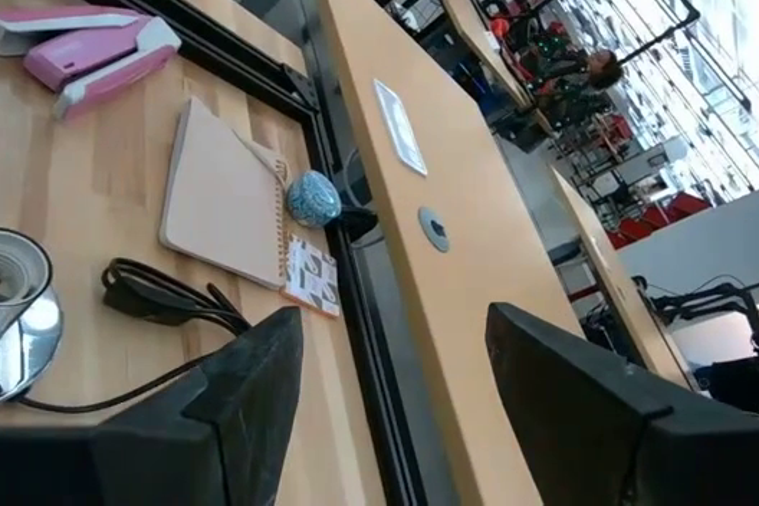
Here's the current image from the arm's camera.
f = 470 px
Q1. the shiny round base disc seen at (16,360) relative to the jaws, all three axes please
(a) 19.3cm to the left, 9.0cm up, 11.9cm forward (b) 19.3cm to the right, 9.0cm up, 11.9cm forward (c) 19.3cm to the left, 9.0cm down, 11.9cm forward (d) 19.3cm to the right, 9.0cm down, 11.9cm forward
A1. (c)

